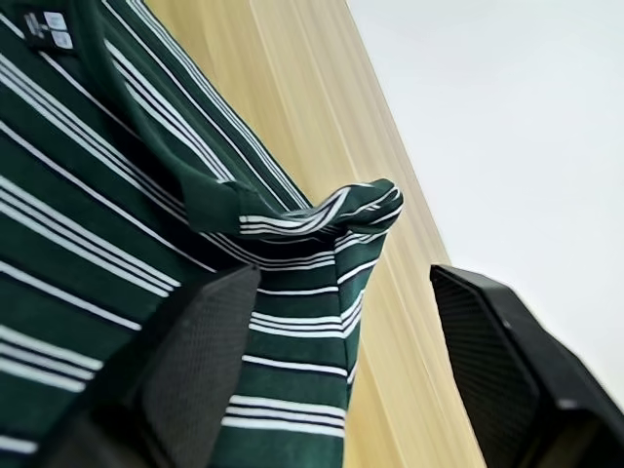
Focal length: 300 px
[request] Say the depth of point column 194, row 390.
[reply] The camera sees point column 194, row 390 at a depth of 6.2 centimetres.
[request] What depth does the camera see point column 161, row 36 at?
[reply] Along the camera's viewing axis, point column 161, row 36 is 18.7 centimetres out.
[request] Tell me which of the striped cloth at column 108, row 215 and point column 50, row 350 sits nearer to the lens.
[reply] Between the striped cloth at column 108, row 215 and point column 50, row 350, the one that comes first in depth is point column 50, row 350.
[request] depth from camera for point column 167, row 113
[reply] The distance between the lens and point column 167, row 113 is 16.9 centimetres.
[request] Depth estimate for point column 343, row 295, please.
[reply] Looking through the camera, point column 343, row 295 is about 18.7 centimetres away.
[request] Please report the distance between the lens and point column 71, row 337.
[reply] The estimated depth of point column 71, row 337 from the camera is 10.5 centimetres.
